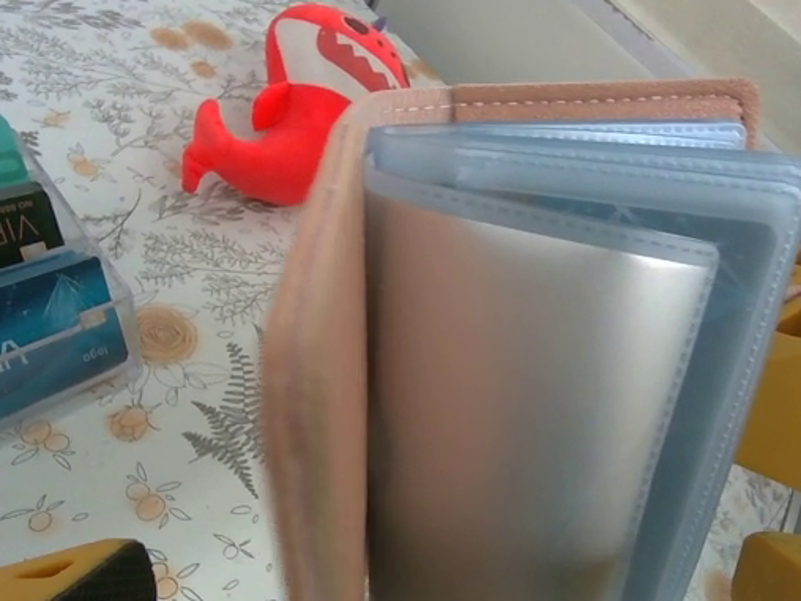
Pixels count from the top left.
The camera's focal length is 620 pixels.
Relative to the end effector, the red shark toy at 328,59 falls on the left.
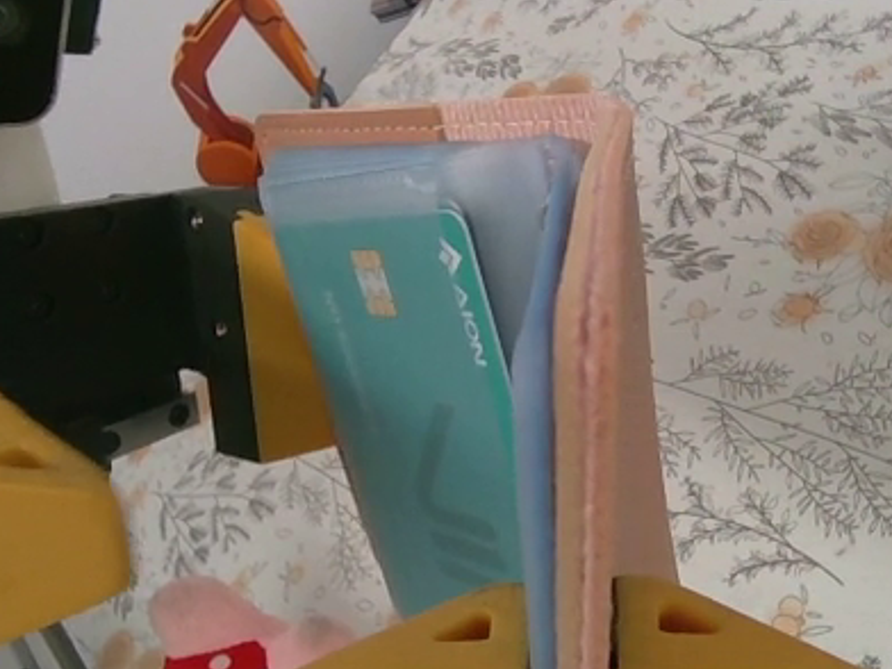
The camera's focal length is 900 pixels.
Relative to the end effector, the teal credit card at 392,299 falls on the left.
